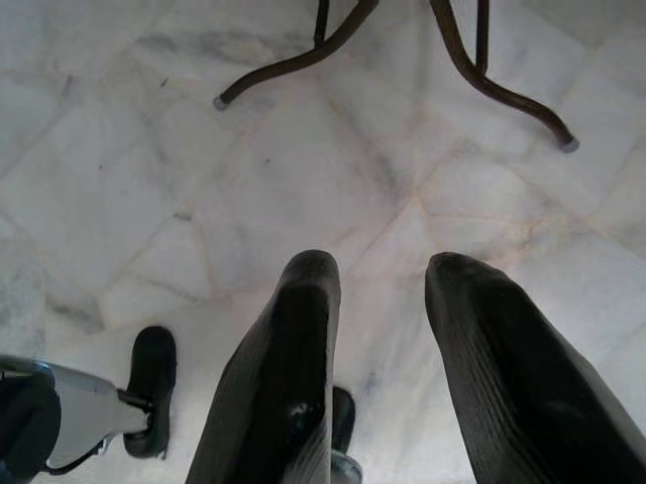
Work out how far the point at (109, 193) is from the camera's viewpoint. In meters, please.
0.772 m

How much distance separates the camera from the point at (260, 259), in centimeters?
72.2 cm

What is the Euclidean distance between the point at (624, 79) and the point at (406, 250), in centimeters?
57.9 cm

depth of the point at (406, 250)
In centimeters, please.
70.8 cm

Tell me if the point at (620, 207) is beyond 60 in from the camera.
no

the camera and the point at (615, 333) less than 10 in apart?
no

